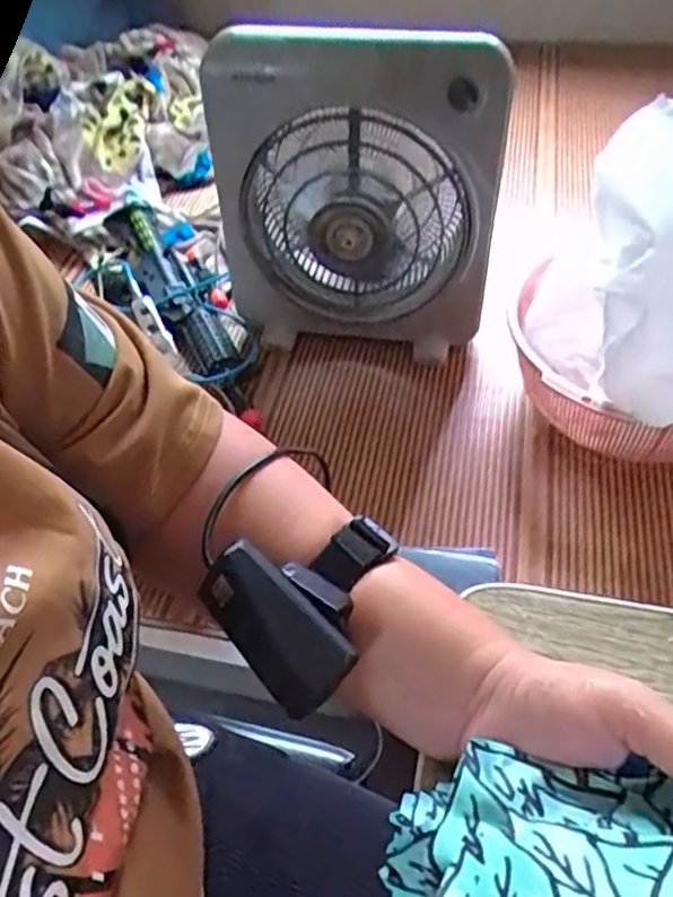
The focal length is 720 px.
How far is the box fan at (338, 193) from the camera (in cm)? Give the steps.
Endpoints: (415, 29), (415, 358)
Actual size ≈ 38.1 cm
Size in pixels = 358 - 29 = 329 px
Distance from the camera = focal length × actual size / size in pixels = 720 × 38.1 / 329 = 83.4 cm
